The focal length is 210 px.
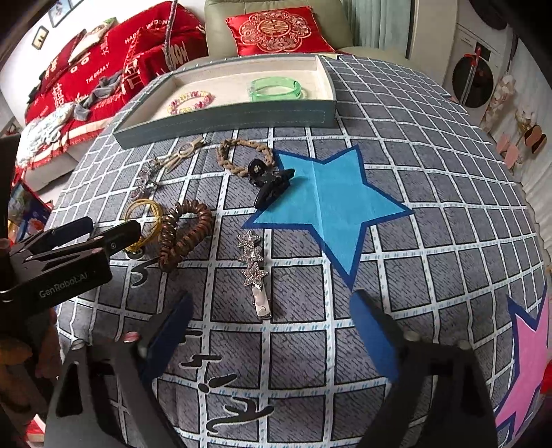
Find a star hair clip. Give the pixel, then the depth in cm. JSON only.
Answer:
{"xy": [254, 265], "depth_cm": 13.7}

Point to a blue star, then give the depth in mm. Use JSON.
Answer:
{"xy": [327, 200], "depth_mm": 161}

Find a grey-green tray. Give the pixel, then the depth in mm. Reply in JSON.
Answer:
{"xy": [227, 120], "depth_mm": 206}

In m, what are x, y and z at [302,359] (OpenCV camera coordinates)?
(0.019, 0.075, 0.110)

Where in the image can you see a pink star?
[528,361]

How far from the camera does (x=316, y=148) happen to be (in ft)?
0.623

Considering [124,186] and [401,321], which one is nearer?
[401,321]

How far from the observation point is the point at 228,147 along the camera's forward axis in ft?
0.663

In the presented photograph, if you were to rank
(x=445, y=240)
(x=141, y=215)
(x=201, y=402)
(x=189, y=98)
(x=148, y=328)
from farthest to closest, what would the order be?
(x=189, y=98), (x=141, y=215), (x=445, y=240), (x=201, y=402), (x=148, y=328)

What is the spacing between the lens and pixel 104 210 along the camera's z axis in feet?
0.622

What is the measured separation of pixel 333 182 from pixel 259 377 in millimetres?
156

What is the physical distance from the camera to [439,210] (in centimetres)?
14.6

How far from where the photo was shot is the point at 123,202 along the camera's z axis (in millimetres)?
189

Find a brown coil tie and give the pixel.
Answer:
(185,231)

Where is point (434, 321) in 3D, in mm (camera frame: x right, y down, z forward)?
(114, 60, 106)

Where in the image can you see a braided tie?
[242, 155]

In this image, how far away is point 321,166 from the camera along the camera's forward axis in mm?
178

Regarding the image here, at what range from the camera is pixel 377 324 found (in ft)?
0.244

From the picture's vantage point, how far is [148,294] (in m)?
0.139

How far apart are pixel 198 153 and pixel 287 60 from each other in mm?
262

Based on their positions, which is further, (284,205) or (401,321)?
(284,205)

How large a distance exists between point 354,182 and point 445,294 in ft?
0.389

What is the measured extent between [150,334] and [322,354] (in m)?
0.095
